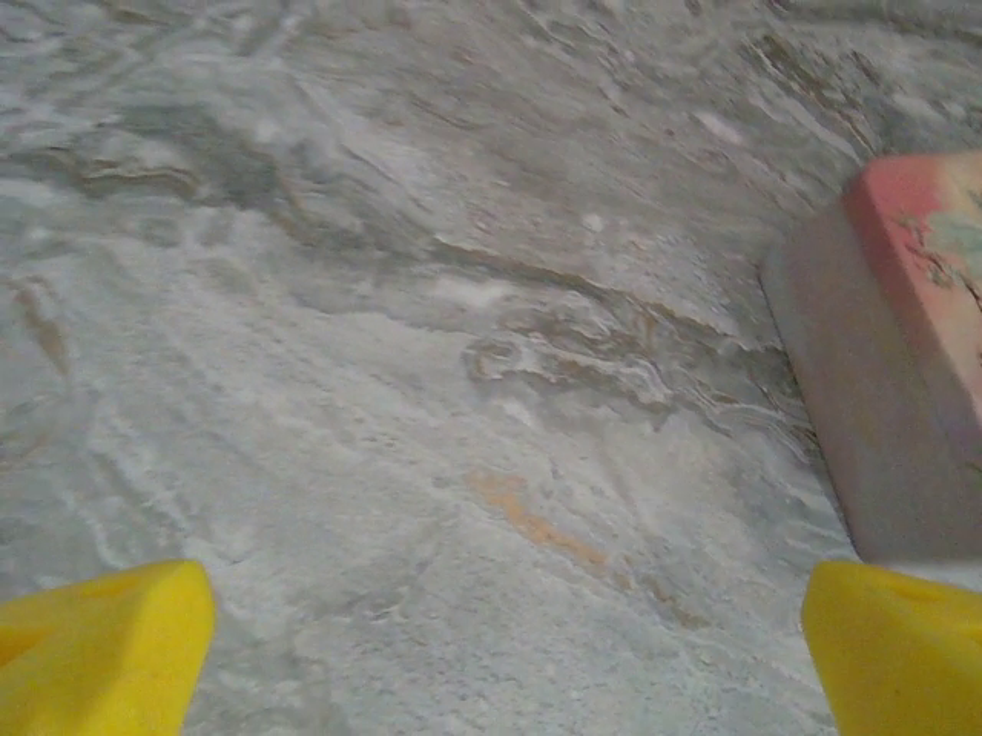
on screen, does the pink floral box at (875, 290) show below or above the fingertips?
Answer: above
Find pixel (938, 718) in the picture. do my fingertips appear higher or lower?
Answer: higher
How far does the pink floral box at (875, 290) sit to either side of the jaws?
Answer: 15.9 cm right
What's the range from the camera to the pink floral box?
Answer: 25.8 cm
